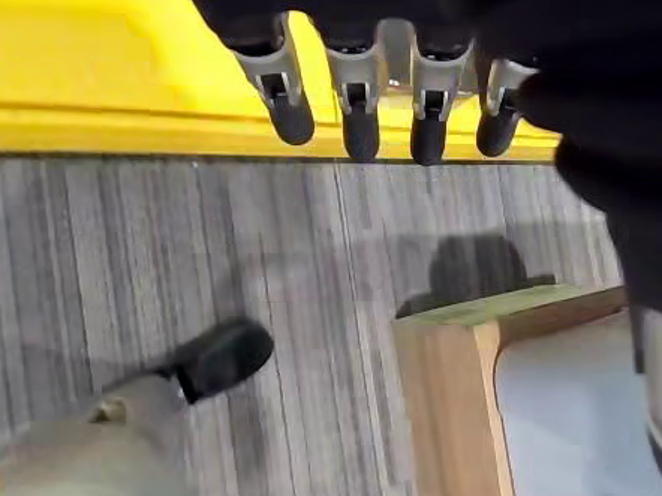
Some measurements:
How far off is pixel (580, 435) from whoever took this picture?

405 mm

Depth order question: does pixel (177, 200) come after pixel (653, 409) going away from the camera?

yes

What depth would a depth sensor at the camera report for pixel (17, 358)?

523 mm

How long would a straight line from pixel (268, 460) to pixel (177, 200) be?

331 mm

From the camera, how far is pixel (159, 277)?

574 mm

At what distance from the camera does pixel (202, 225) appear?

597 mm

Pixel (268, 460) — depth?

582 mm

